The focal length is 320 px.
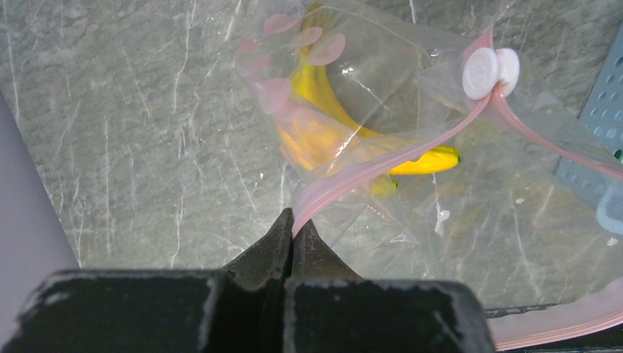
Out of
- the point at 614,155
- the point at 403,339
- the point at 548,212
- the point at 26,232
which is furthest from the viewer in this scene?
the point at 26,232

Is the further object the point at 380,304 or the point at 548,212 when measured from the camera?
the point at 548,212

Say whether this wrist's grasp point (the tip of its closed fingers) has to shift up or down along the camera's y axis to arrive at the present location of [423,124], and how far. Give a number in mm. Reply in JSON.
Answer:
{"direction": "up", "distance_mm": 73}

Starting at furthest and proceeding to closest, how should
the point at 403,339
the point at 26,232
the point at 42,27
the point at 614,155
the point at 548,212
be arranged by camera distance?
1. the point at 26,232
2. the point at 42,27
3. the point at 548,212
4. the point at 614,155
5. the point at 403,339

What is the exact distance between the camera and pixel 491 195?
0.343 m

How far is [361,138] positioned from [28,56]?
41.3 cm

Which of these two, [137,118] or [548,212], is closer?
[548,212]

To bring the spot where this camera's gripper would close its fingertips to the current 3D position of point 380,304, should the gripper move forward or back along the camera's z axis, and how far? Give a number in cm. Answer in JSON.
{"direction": "back", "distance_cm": 11.7}

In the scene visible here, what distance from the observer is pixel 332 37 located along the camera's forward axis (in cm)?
31.7

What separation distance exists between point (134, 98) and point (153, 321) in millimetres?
410

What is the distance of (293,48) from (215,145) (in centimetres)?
14.3

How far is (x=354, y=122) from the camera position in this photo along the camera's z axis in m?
0.335

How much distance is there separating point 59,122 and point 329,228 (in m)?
0.368

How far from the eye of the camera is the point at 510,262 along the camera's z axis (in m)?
0.359

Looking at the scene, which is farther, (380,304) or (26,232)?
(26,232)

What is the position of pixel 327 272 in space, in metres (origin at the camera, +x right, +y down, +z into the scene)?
(0.004, 0.023, 0.078)

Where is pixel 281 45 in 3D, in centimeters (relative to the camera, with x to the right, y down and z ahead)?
(-3.0, -13.8, 32.8)

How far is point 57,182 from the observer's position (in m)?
0.426

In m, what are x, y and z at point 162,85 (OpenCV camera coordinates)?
(-0.172, -0.108, 0.366)

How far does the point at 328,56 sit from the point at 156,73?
20.0 cm

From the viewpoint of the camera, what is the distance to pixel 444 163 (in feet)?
0.861

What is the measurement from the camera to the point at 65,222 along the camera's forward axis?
1.452ft

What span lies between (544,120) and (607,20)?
0.096 meters

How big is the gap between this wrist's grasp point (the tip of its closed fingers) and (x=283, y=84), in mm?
217

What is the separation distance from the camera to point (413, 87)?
0.319 metres

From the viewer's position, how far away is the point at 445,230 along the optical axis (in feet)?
1.185

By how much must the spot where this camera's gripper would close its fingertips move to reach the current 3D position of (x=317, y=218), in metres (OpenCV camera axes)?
(0.014, 0.030, 0.227)
